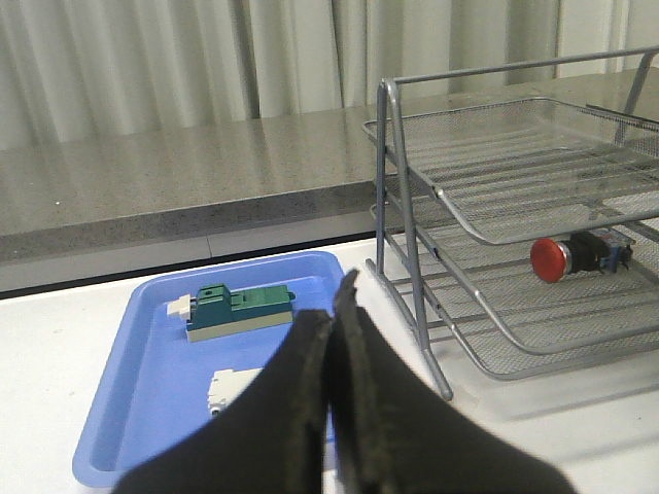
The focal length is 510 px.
Measured from the camera, the point at (315, 435) is 66 millimeters away.
Looking through the camera, the point at (354, 174) is about 735 millimeters away.
The camera sees the point at (273, 111) at a depth of 1120 millimeters.
